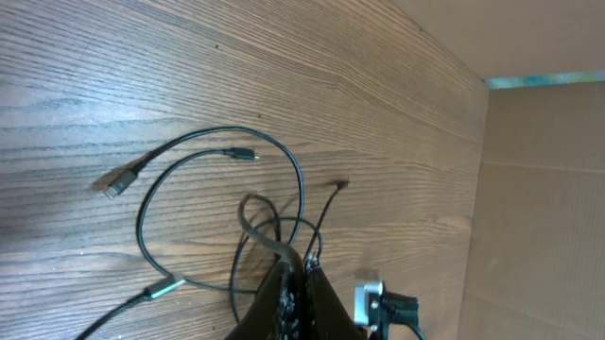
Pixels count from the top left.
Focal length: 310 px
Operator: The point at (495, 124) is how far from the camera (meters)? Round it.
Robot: 0.87m
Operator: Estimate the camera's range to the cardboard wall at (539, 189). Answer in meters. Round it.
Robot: 0.78m
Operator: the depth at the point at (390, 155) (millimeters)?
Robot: 551mm
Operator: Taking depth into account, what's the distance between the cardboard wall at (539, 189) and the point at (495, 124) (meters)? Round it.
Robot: 0.21m
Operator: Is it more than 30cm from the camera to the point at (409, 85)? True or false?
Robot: True
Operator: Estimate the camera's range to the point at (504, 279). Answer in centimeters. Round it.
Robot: 83cm
